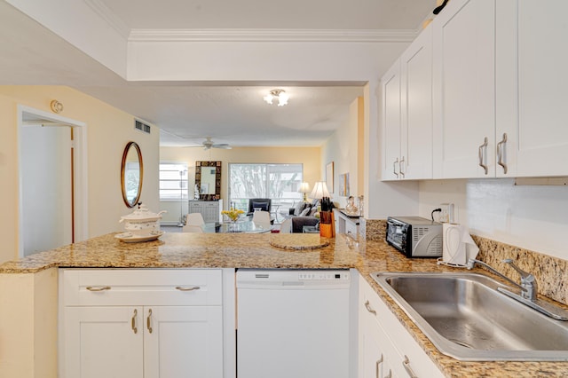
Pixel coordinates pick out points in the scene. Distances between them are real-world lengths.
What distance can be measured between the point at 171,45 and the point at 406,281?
2.18 metres

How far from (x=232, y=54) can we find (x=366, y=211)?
61.1 inches

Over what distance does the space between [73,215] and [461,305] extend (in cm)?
382

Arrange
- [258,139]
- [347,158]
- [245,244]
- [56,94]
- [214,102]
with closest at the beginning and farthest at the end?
[245,244], [56,94], [214,102], [347,158], [258,139]

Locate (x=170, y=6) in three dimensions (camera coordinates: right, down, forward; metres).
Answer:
(-0.71, -1.15, 1.65)

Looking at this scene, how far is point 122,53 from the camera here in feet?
6.21

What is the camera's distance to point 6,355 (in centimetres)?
133

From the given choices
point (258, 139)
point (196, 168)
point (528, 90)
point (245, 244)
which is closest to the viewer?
point (528, 90)

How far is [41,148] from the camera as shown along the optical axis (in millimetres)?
3057

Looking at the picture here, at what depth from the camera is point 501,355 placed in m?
0.70

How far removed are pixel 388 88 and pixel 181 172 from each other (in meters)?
7.47

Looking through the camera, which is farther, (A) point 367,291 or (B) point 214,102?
(B) point 214,102

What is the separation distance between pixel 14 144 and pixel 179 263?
2.20 meters

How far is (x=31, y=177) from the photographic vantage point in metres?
3.08

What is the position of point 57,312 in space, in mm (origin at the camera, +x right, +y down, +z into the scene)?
(-1261, 688, 1456)

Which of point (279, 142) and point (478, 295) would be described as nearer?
point (478, 295)

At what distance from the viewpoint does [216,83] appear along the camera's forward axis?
6.61ft

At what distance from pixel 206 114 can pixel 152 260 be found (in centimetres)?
321

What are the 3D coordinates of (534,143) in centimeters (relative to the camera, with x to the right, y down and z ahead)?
(72, -13, 76)

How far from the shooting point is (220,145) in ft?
18.8

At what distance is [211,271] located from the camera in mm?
1459

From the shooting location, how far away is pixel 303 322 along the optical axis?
1.44 metres

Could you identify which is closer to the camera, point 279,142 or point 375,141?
point 375,141
